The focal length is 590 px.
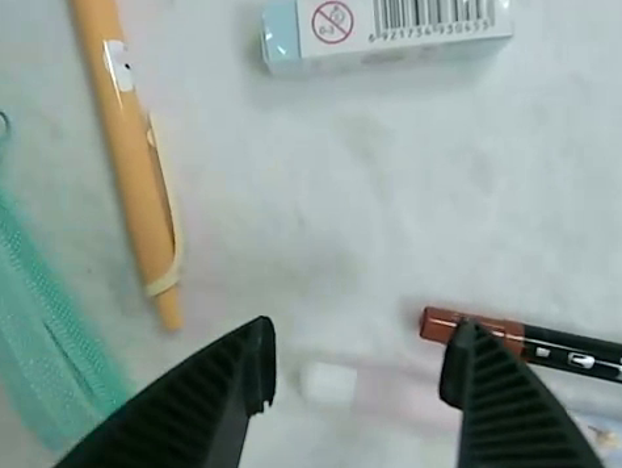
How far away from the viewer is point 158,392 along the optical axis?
104 millimetres

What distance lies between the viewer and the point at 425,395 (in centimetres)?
15.8

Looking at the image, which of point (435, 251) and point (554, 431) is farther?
point (435, 251)

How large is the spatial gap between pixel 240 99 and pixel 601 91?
94 mm

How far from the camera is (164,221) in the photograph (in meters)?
0.157

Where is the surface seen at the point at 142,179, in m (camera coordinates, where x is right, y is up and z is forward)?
(-0.044, 0.014, 0.154)

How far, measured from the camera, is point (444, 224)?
15.8 centimetres

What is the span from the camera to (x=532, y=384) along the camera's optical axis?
0.106 metres

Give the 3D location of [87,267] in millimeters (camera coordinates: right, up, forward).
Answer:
(-63, -9, 167)

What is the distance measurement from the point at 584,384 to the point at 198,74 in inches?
5.23

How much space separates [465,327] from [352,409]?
0.051 m

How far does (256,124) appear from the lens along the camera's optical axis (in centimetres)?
16.1

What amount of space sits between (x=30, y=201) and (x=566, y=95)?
14.8cm

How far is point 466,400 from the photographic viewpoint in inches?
4.06

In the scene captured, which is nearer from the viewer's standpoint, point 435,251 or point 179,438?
point 179,438

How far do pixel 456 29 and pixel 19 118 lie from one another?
119 mm

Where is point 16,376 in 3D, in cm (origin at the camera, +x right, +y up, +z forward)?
(-8.5, -4.1, 17.0)

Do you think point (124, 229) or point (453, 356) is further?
point (124, 229)

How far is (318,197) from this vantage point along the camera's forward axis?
161 mm

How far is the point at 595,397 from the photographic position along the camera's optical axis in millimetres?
158

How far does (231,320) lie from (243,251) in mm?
19
